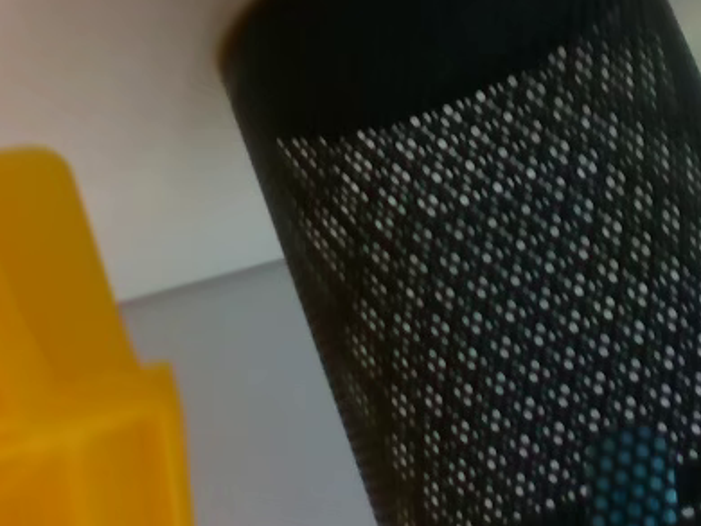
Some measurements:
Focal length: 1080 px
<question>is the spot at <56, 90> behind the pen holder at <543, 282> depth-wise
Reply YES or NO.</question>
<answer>YES</answer>
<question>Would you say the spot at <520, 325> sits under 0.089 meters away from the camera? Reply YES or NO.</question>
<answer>NO</answer>
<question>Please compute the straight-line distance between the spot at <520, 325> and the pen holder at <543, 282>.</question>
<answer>0.007 meters</answer>
